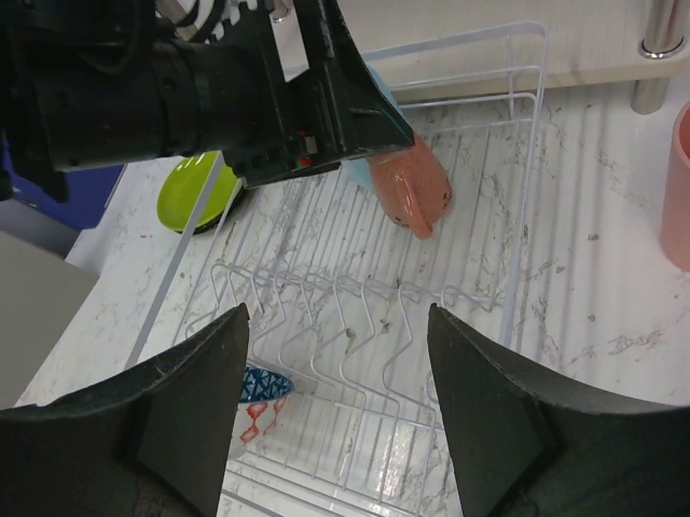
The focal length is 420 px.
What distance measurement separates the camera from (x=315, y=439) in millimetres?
382

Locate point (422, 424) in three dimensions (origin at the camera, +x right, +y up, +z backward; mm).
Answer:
(65, -136, -344)

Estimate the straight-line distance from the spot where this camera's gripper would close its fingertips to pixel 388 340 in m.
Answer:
0.26

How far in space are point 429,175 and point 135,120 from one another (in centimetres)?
24.2

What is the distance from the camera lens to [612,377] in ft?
1.01

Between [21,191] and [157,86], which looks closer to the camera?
[157,86]

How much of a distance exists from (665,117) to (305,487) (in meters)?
0.46

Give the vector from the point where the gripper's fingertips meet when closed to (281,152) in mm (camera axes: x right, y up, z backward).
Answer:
(-32, 80, -85)

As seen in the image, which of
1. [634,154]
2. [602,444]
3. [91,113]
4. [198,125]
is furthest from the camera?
[634,154]

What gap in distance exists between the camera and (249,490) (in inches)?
15.24

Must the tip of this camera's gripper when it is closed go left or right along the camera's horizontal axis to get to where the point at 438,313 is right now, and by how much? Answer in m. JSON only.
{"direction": "right", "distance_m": 0.033}

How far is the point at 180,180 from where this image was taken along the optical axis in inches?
23.98

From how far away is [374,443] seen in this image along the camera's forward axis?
0.36 metres

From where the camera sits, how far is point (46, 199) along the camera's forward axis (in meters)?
0.64

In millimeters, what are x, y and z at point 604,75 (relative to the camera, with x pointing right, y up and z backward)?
(223, 157, -355)

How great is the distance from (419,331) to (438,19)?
0.34m

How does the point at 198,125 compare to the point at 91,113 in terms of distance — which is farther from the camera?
the point at 198,125

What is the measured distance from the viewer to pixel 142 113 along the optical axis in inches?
7.43

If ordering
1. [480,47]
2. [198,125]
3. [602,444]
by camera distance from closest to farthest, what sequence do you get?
[602,444], [198,125], [480,47]

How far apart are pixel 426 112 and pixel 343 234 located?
178 mm

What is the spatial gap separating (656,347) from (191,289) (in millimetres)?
483

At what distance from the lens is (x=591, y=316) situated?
33.1 centimetres

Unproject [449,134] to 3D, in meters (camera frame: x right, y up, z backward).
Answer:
(0.119, 0.141, -0.471)

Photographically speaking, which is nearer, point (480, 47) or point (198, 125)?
point (198, 125)

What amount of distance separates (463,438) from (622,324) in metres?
0.28

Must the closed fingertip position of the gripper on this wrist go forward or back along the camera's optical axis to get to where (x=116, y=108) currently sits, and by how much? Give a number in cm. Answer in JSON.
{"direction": "forward", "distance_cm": 3.2}

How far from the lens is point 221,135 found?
22.4 centimetres
